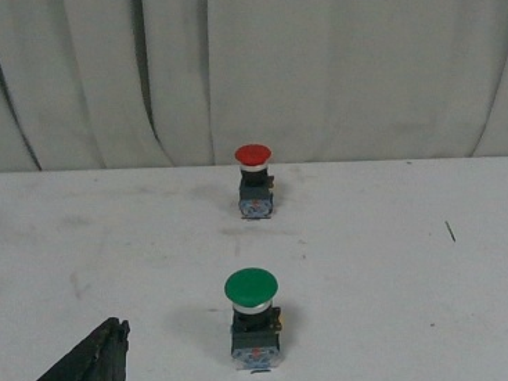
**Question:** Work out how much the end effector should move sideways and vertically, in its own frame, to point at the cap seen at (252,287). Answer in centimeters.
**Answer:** You'd move 3.2 centimeters to the left and 18.0 centimeters down.

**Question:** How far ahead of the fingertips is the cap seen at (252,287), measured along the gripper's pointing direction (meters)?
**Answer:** 0.228 meters forward.

